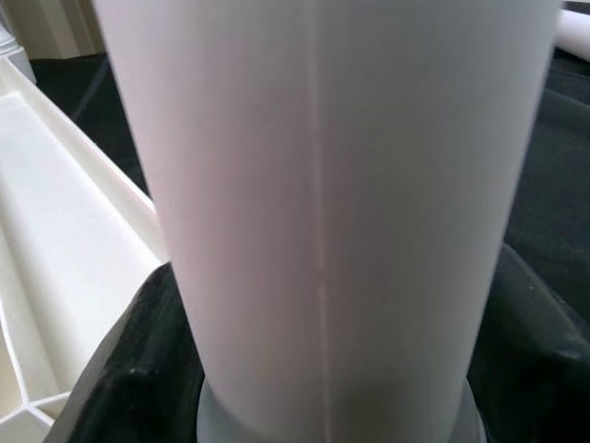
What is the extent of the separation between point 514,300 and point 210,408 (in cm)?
4.9

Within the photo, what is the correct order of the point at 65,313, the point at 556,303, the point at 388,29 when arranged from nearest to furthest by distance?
the point at 388,29, the point at 556,303, the point at 65,313

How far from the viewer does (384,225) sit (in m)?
0.05

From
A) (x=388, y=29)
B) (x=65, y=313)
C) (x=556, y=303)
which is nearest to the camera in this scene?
(x=388, y=29)

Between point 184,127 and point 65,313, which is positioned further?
point 65,313

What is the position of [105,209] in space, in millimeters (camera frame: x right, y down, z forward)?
(-93, -6, 206)

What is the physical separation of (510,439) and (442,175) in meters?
0.04

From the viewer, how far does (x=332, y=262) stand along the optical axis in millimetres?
49

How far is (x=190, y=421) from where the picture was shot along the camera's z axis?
0.209ft

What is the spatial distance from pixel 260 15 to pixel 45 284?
170 millimetres

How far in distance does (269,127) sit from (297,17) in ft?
0.03

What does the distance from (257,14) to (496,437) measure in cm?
6.7

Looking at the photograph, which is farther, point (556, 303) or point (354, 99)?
point (556, 303)

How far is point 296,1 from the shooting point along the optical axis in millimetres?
36

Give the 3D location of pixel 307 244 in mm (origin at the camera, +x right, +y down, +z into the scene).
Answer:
(1, 3, 48)

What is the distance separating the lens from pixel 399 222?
0.05 meters

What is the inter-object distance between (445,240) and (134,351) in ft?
0.14

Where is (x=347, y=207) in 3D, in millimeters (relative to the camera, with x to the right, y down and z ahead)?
(6, -1, 45)

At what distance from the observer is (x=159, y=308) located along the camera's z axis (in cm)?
6.5

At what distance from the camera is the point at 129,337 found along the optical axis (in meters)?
0.06

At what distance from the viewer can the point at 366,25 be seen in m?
0.04

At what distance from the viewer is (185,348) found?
6.3 centimetres

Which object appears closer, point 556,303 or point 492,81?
point 492,81
